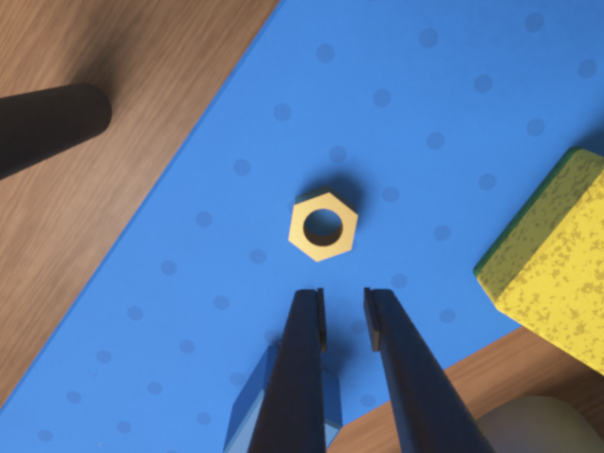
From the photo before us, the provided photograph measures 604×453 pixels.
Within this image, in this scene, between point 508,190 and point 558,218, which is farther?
point 508,190

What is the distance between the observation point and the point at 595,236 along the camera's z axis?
0.205 m

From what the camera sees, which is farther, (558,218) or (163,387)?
(163,387)

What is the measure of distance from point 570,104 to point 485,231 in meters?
0.060

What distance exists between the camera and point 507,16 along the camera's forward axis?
0.215 metres

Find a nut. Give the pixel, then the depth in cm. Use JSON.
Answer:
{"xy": [327, 242], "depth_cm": 23.6}

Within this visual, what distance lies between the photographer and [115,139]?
0.949 m

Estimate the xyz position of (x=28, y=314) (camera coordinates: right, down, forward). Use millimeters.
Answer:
(-508, 163, 1055)

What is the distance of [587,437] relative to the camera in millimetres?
243

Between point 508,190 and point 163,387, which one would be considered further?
point 163,387

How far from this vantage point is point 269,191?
0.238m

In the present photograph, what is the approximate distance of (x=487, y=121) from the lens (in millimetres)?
227

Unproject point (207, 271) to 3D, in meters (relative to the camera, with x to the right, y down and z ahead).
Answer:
(-0.042, 0.020, 0.250)

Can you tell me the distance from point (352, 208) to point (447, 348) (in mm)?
83

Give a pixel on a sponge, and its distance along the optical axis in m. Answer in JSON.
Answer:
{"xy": [576, 264], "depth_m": 0.208}

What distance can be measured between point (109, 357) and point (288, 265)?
9.6 centimetres

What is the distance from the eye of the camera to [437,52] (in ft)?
0.720

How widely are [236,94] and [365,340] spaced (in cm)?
12.3

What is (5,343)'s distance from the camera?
1.075 m
